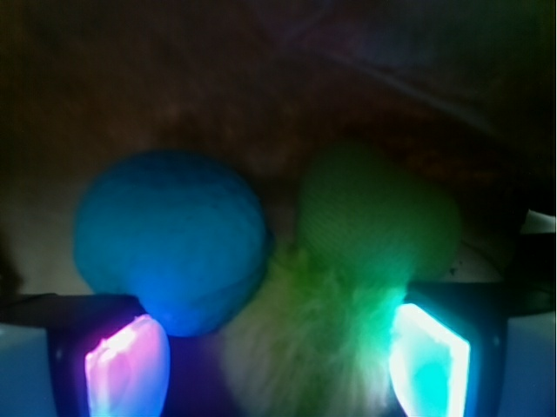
depth from camera for the spot at pixel (52,238)
Use meters. Round it. Approximately 0.08m.
Check whether the distance from the camera to the spot at pixel (36,101) is below 0.16m. yes
If you measured straight from the spot at pixel (256,162) to the spot at pixel (475,206) with a ruler, what would you get (meters)? Round it. approx 0.06m
How distant is the spot at pixel (485,173) from the spot at pixel (75,135) (meters)? Round it. Estimated: 0.11m.
Estimate depth: the spot at pixel (475,206). Use meters. Round it. The depth is 0.08m.
How far does the camera sit from the spot at pixel (256,162) (meters)? Round it. Close to 0.08m.
Looking at this photo, what's the depth of the spot at pixel (75,135) (meters)? Round it. Looks like 0.08m.
